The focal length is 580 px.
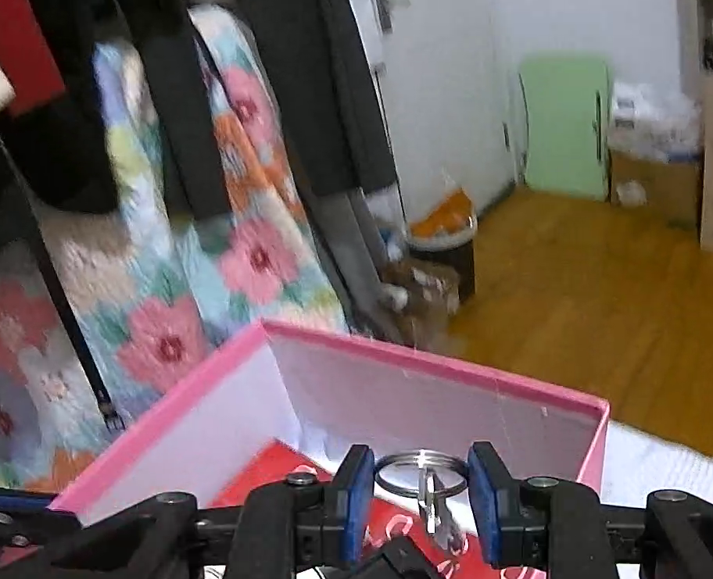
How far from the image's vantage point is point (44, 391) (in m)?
0.816

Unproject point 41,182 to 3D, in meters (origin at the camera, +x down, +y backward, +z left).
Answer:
(-0.145, -0.679, 0.417)

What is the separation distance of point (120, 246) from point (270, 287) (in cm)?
32.7

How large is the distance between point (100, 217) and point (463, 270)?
1150 millimetres

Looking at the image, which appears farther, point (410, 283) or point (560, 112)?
point (560, 112)

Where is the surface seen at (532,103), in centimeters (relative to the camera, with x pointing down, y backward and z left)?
(-78.1, -225.3, -71.2)

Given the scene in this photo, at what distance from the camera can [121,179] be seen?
0.761 metres

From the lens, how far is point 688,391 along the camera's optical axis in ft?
4.090

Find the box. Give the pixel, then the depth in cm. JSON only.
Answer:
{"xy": [425, 402], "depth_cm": 28.5}

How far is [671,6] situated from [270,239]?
66.65 inches

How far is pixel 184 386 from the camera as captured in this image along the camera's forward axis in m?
0.293

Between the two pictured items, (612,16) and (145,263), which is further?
(612,16)

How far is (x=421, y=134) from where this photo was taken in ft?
6.194

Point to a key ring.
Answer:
(435, 512)

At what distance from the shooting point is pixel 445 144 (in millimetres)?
2011

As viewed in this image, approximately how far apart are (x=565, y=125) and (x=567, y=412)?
87.52 inches

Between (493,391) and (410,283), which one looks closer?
(493,391)

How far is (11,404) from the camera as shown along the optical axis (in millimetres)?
742

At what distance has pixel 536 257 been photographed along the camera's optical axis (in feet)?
6.350
